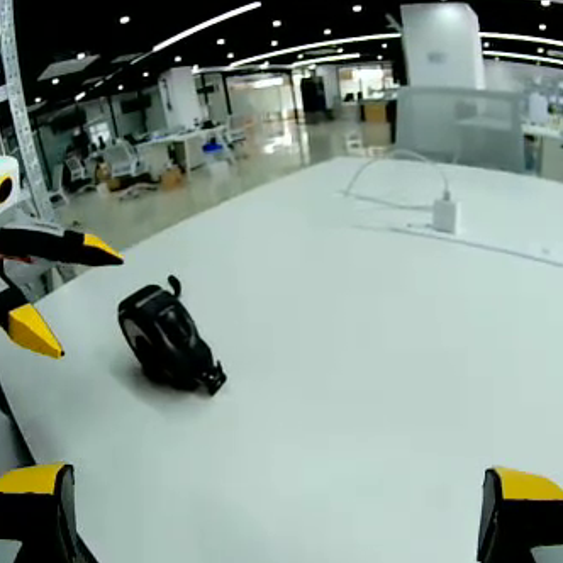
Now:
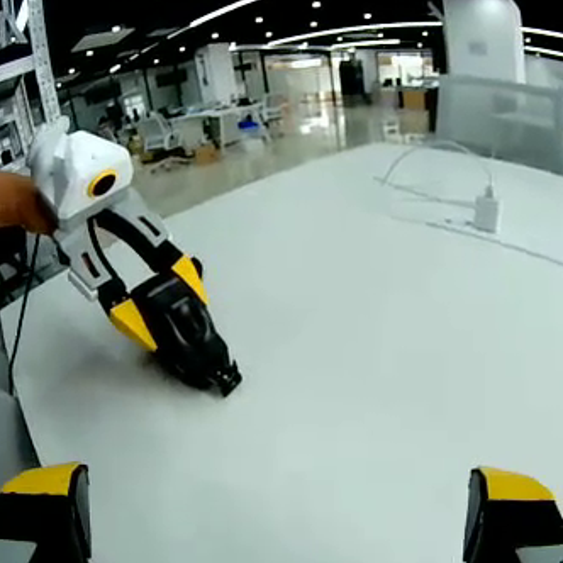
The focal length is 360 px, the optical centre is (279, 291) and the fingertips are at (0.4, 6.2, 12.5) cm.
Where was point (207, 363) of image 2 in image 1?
[194, 365]
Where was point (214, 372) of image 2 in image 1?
[200, 373]
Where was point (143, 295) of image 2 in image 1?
[132, 306]
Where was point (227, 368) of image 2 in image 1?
[212, 369]
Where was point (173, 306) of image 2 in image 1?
[160, 313]
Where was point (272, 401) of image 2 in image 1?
[259, 403]
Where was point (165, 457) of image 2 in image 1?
[158, 454]
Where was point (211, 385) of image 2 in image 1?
[198, 386]
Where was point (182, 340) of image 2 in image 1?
[170, 345]
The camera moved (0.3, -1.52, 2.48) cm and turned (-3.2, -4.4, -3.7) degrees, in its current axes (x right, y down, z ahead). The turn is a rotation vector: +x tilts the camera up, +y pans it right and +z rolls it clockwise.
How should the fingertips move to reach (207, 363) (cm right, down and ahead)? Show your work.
Same point in image 1: (194, 365)
Lens distortion: small
With the camera's turn undone = (194, 365) rotated by (3.2, 4.4, 3.7) degrees = (220, 339)
Shift in y = 339 - 363 = -24 px
Pixels from centre = 339 - 291 = 48 px
Depth = (focal length · move down - pixels from centre · move ahead) / shift = (360 · (-1.52) - 48 · 2.48) / (-24) = (-547.2 - 119.04) / (-24) = -666.24 / (-24) = 27.8 cm
Right of the camera ≈ -5.7 cm
Down from the camera ≈ 5.7 cm
From the fingertips = (right, down, depth) - fingertips = (-5.7, 5.7, 27.8) - (0.4, 6.2, 12.5) = (-6.1, -0.5, 15.3) cm
Would closing now pinch that exact spot? no
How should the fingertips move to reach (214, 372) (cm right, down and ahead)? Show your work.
Same point in image 1: (200, 373)
Lens distortion: small
With the camera's turn undone = (200, 373) rotated by (3.2, 4.4, 3.7) degrees = (225, 347)
Shift in y = 347 - 372 = -25 px
Pixels from centre = 347 - 291 = 56 px
Depth = (focal length · move down - pixels from centre · move ahead) / shift = (360 · (-1.52) - 56 · 2.48) / (-25) = (-547.2 - 138.88) / (-25) = -686.08 / (-25) = 27.4 cm
Right of the camera ≈ -5.1 cm
Down from the camera ≈ 6.3 cm
From the fingertips = (right, down, depth) - fingertips = (-5.1, 6.3, 27.4) - (0.4, 6.2, 12.5) = (-5.5, 0.1, 14.9) cm
Would closing now pinch that exact spot? no
